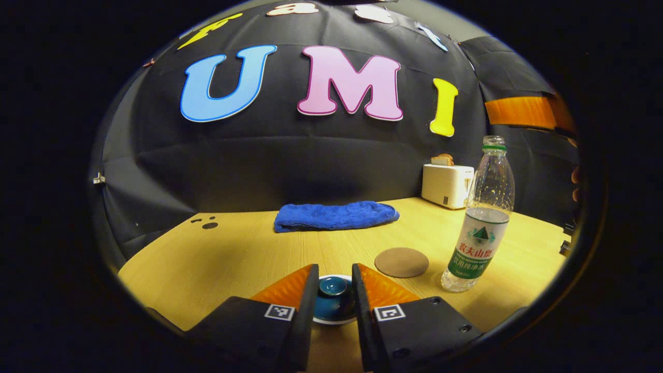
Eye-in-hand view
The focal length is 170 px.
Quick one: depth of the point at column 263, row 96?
Close to 37.4 centimeters.
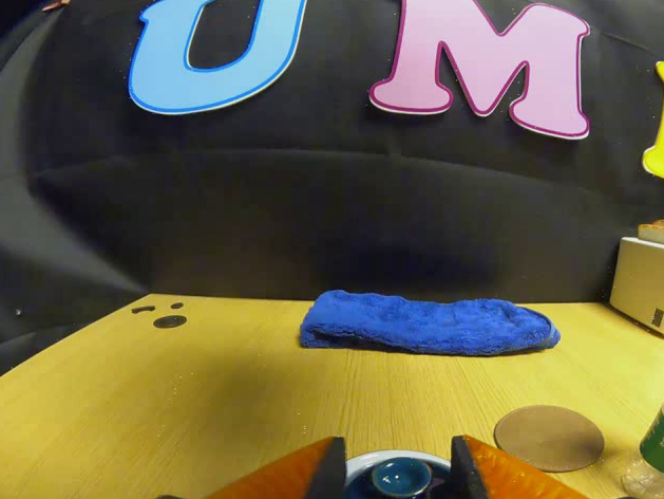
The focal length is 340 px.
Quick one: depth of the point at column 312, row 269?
Close to 54.0 centimeters.
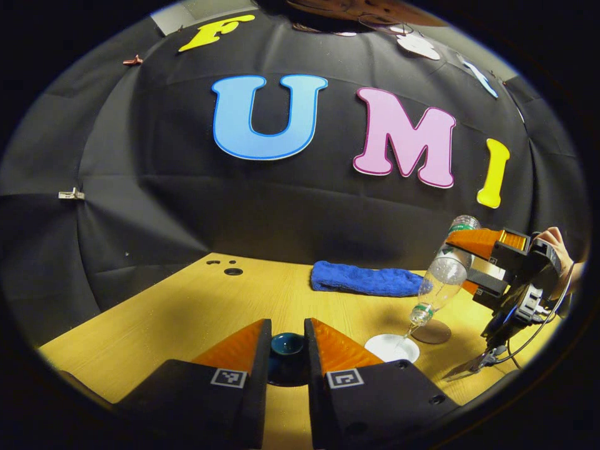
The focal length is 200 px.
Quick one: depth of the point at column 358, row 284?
Close to 48.1 centimeters.
